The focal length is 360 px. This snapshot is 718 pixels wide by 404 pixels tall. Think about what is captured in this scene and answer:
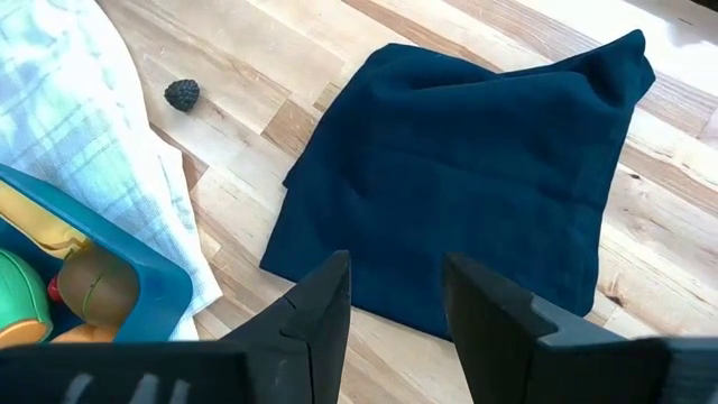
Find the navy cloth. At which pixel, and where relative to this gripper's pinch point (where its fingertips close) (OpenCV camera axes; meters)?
(471, 180), offset (0.064, -0.035, 0.149)

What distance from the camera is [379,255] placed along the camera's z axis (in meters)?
0.259

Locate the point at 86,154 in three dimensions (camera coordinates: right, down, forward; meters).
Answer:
(-0.217, -0.038, 0.280)

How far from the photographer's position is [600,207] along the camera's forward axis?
0.255 meters

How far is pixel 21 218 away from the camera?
0.244 m

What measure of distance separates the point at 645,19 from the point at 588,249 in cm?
18.9

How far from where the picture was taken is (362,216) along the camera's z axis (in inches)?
10.45

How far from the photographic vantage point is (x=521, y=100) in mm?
248

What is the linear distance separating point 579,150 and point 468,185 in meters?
0.080

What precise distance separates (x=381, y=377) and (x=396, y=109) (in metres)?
0.187

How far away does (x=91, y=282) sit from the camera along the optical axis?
0.716 ft

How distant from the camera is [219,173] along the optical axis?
295mm

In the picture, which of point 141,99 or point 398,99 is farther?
point 141,99

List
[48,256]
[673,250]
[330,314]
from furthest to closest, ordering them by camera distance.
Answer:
[48,256]
[673,250]
[330,314]

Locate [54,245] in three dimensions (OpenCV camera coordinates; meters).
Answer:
(-0.205, 0.027, 0.236)

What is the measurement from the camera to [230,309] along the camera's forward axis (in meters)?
0.274

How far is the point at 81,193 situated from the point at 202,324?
0.457 ft

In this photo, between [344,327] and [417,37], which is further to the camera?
[417,37]
